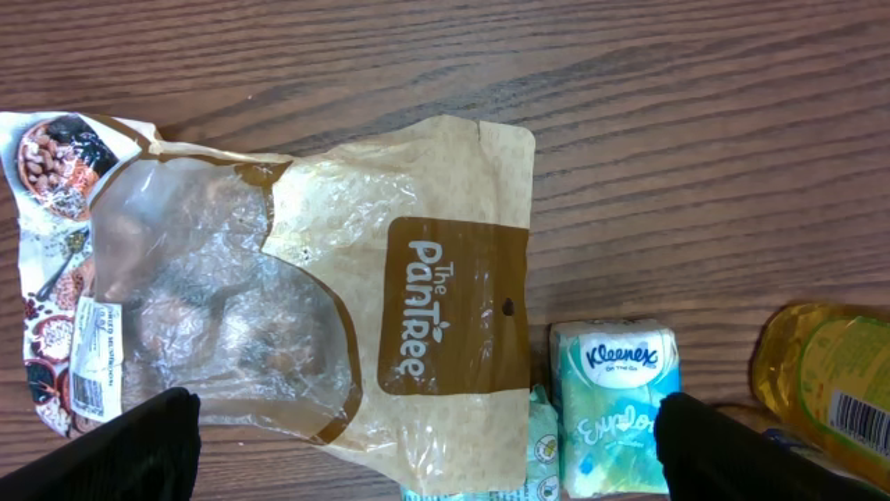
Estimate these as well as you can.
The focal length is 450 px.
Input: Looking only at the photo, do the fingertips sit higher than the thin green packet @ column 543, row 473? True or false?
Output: true
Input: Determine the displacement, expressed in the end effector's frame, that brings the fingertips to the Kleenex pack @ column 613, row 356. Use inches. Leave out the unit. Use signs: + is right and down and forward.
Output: (2.9, 2.0, 3.3)
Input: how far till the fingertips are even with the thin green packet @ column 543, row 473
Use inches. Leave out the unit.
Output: 2.6
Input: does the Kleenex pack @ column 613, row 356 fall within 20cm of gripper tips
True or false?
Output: true
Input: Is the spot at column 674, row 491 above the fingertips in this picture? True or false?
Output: false
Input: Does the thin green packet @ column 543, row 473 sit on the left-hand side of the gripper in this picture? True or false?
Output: false
